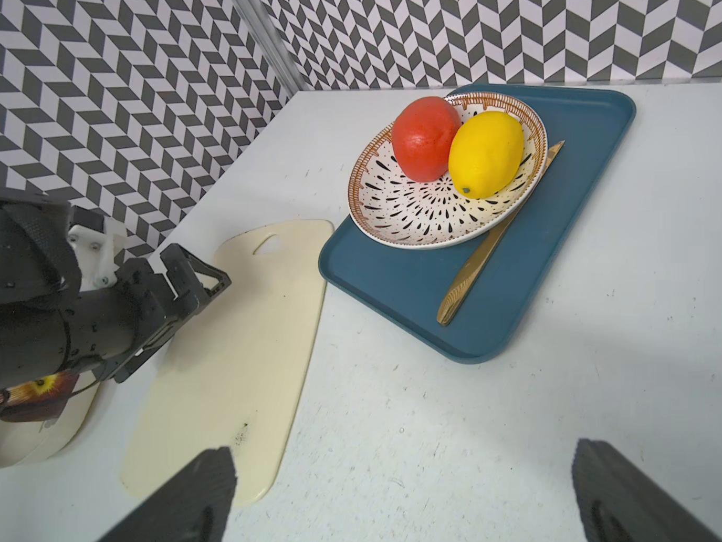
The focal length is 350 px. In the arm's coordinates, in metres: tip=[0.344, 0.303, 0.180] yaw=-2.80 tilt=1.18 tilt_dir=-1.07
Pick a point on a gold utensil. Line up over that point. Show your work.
Gold utensil: pixel (491, 247)
Going straight down, the gripper lands at: (463, 511)
Gap right in the picture ~ 0.056 m
Gap up in the picture ~ 0.171 m
Picture right, in the arm's axes = (cos(yaw), sin(yaw)) = (cos(-2.80), sin(-2.80)) = (-0.942, -0.335)
Picture up, in the arm's axes = (-sin(yaw), cos(yaw)) = (0.335, -0.942)
Move = gap right * picture right + gap up * picture up = 0.056 * (-0.942, -0.335) + 0.171 * (0.335, -0.942) = (0.005, -0.180) m
New position = tip + move = (0.344, 0.303) + (0.005, -0.180) = (0.349, 0.123) m
Distance to move = sqrt(0.005**2 + (-0.180)**2) = 0.180 m
Lined up before the move (within 0.02 m)? 0.180 >= 0.02, so no
